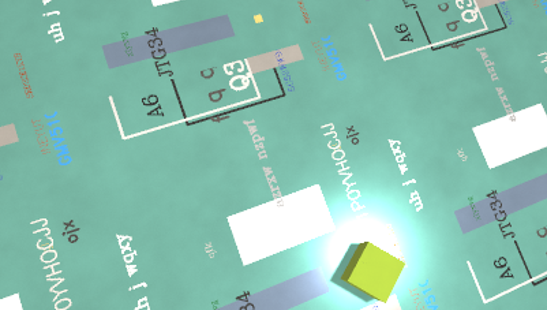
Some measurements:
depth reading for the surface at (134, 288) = 39.7 centimetres.
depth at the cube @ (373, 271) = 36.7 centimetres.
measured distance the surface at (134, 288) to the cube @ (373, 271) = 19.5 centimetres.
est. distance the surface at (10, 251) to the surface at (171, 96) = 17.6 centimetres.
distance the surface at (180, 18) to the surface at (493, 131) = 32.2 centimetres.
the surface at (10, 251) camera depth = 40.2 centimetres.
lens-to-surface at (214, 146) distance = 42.4 centimetres.
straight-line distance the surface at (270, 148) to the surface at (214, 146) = 4.9 centimetres.
